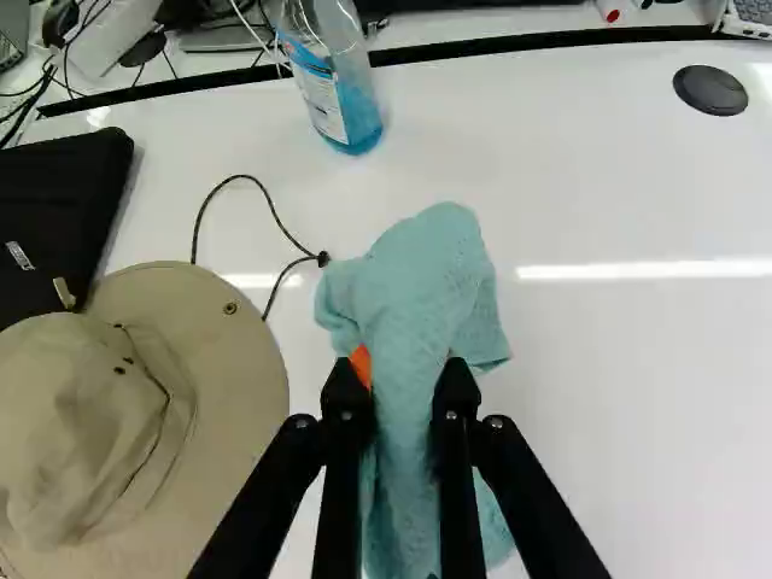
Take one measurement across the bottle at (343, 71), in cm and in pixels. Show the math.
Actual span ≈ 7.5 cm
Edge pixels: (298, 83), (369, 65)
Apparent span = √((369 - 298)² + (83 - 65)²) = 73 px
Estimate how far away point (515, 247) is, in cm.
29.6
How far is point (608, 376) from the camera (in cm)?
24.8
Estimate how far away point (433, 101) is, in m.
0.372
